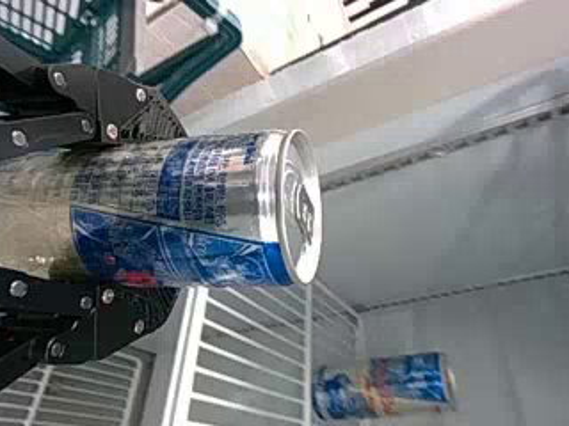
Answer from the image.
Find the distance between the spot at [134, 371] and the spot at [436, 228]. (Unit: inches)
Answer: I get 25.2 in.
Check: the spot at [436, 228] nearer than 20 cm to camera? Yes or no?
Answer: no
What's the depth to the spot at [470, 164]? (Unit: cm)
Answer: 29.8 cm.
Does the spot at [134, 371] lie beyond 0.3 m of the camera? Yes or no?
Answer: yes
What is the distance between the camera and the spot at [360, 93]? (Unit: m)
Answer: Maybe 0.255 m.
